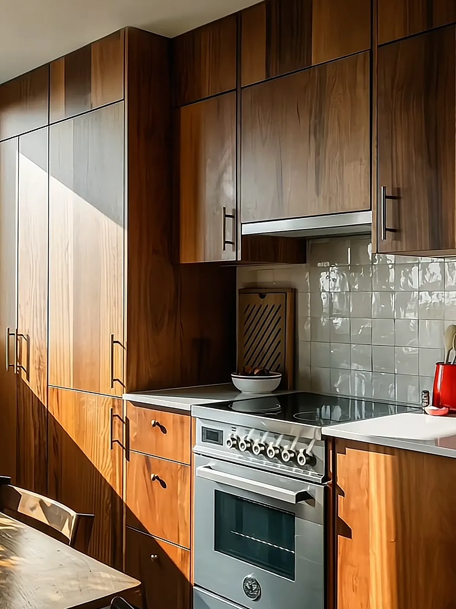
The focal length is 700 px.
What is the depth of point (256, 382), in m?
3.04
